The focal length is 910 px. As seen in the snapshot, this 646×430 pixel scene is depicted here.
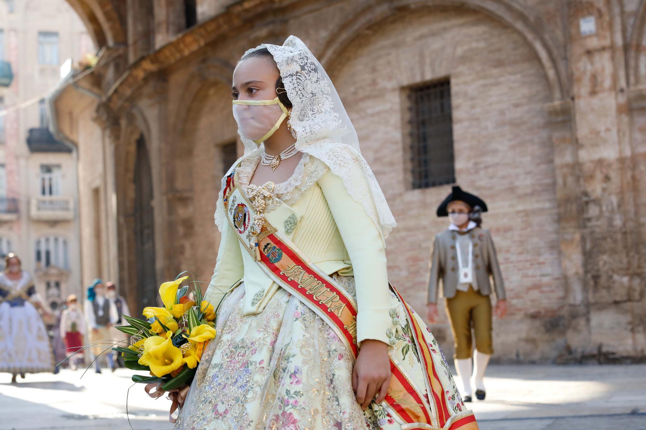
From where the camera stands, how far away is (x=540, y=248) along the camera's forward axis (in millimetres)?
12656

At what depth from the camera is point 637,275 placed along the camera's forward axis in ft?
38.0

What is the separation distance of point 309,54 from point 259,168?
0.46 metres

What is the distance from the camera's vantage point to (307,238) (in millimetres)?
3156

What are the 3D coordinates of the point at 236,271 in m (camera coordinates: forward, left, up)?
(3.52, 0.33, -0.22)

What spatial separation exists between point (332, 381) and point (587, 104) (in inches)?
394

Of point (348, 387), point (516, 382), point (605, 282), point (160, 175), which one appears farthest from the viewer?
point (160, 175)

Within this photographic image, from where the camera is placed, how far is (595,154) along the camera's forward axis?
11.9 meters

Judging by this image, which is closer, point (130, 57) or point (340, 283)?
point (340, 283)

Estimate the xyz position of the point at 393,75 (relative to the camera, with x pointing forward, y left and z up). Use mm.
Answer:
(14578, -1124, 2237)

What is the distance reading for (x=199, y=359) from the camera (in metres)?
3.11

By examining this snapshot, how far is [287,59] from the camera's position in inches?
127

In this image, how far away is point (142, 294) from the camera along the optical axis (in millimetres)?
22266

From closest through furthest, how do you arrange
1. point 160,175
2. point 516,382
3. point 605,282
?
point 516,382 → point 605,282 → point 160,175

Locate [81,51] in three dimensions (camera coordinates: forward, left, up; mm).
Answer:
(49594, 13138, 8893)

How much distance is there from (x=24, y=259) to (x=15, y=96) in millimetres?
8794

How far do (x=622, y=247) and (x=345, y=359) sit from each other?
31.2 feet

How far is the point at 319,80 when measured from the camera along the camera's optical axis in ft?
10.8

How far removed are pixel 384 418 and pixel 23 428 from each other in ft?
15.6

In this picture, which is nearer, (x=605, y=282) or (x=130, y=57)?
(x=605, y=282)

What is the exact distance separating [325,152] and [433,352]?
0.79 metres

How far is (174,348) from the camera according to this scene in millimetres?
3090

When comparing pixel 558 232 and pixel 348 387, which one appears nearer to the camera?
pixel 348 387
